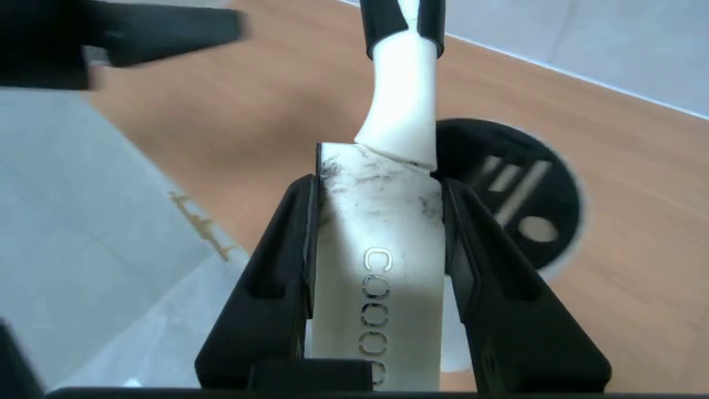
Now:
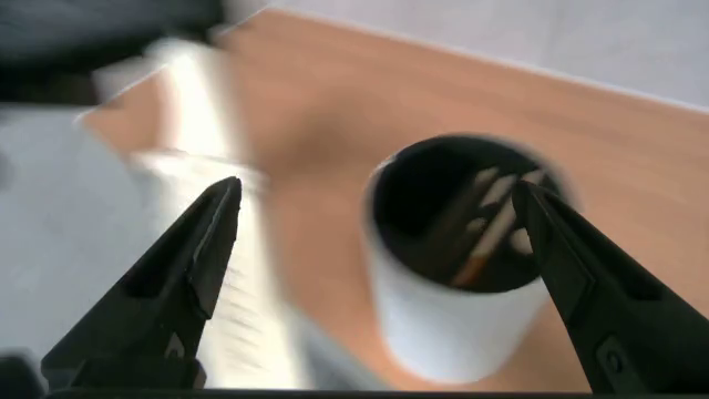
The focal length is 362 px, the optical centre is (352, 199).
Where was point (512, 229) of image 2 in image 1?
[520, 216]
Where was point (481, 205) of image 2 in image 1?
[490, 189]
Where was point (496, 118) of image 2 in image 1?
[497, 110]
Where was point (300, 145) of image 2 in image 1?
[298, 126]
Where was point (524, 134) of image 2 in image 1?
[524, 128]
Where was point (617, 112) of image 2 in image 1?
[617, 111]
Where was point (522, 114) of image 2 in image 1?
[523, 108]
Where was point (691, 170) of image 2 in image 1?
[686, 171]
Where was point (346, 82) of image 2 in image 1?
[347, 65]
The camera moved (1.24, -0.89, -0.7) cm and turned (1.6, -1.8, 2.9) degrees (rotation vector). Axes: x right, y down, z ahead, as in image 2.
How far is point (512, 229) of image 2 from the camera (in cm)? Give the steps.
In image 1: (520, 216)
Lens distortion: small
Corrected for the turn = (520, 216) rotated by (-1.6, 1.8, -2.9) degrees = (535, 218)
Parallax in x = 535 - 512 = 23 px
Pixels from centre = 535 - 352 = 183 px
Depth = (focal length · move right - pixels from centre · move ahead) / parallax = (362 · 1.24 - 183 · (-0.7)) / 23 = (448.88 - (-128.1)) / 23 = 576.98 / 23 = 25.1 cm
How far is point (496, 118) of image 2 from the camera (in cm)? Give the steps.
In image 1: (497, 110)
Lens distortion: small
Corrected for the turn = (497, 110) rotated by (-1.6, 1.8, -2.9) degrees = (505, 112)
Parallax in x = 505 - 496 = 9 px, too small to triangulate
Estimated depth ≈ 64.9 cm
